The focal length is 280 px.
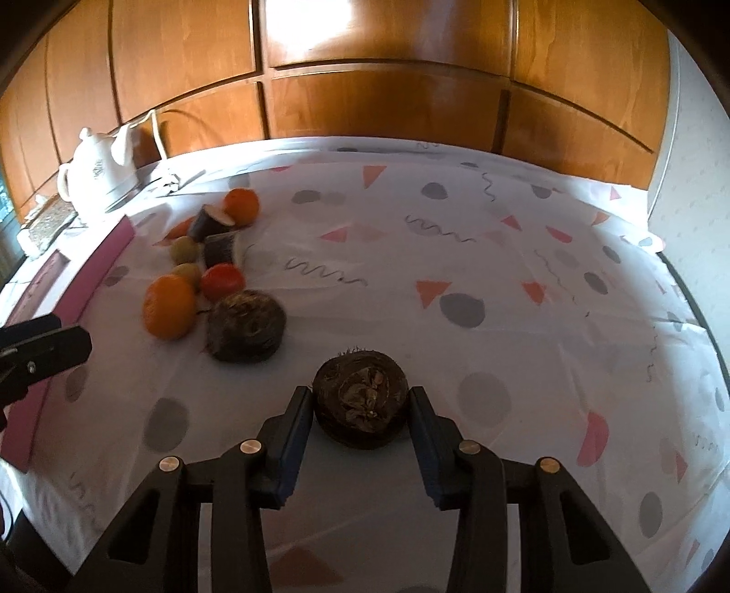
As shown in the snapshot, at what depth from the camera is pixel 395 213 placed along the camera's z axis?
9.96 inches

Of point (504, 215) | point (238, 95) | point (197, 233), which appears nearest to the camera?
point (197, 233)

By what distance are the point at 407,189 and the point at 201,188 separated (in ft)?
0.88

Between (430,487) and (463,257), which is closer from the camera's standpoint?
(430,487)

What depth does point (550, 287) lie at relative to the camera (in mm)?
187

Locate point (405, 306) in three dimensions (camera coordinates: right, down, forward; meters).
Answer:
(0.029, -0.006, 0.172)

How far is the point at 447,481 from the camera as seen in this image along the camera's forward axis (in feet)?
0.22

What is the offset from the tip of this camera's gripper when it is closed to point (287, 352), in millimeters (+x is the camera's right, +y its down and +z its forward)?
(-40, -17, 20)

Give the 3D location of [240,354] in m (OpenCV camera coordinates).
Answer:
(-0.060, 0.019, 0.134)

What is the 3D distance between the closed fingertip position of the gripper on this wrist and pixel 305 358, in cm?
3.7

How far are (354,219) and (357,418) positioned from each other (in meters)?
0.19

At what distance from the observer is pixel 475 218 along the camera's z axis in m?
0.25

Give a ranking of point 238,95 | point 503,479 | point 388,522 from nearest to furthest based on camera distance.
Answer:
point 503,479 → point 388,522 → point 238,95

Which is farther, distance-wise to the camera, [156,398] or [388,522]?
[156,398]

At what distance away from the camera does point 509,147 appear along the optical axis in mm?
348

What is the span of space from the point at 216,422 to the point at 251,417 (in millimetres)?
19

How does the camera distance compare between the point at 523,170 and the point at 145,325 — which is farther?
the point at 523,170

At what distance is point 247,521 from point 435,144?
18.10 inches

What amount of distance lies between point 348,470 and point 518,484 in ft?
0.23

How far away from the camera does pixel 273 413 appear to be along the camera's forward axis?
0.12m

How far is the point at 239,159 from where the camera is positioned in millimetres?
388

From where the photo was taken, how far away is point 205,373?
5.42 inches

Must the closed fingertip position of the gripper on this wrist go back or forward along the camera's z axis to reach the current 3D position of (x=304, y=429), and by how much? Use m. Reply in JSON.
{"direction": "back", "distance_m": 0.032}

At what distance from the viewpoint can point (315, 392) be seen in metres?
0.11

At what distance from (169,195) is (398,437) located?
0.44 m

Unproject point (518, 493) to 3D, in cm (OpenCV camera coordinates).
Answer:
(4.8, 5.2, 6.1)

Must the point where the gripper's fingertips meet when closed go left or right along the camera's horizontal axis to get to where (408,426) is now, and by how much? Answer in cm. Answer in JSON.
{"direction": "right", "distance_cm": 2.1}
